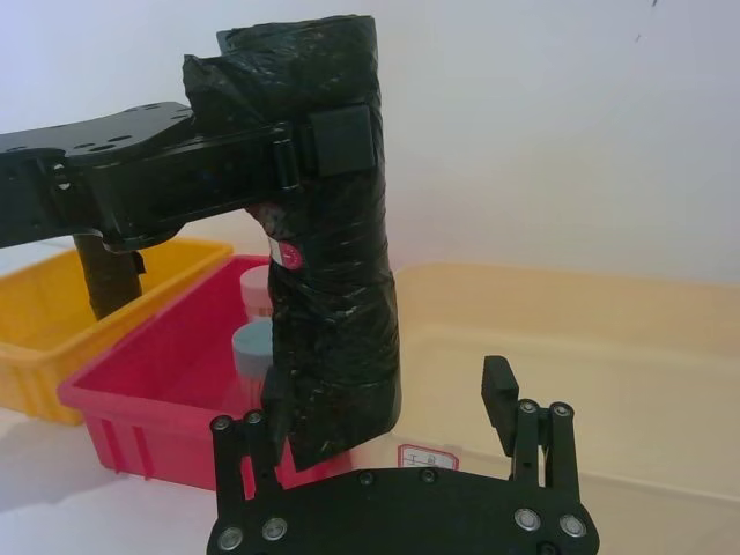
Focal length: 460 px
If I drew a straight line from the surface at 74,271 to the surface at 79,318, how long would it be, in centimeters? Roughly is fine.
5 cm
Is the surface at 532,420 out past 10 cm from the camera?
yes
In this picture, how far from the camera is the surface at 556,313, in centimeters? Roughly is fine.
44 cm
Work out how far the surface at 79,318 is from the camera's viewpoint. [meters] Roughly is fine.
0.48 m
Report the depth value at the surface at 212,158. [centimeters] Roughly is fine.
12 cm
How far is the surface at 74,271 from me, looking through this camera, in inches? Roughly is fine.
19 in
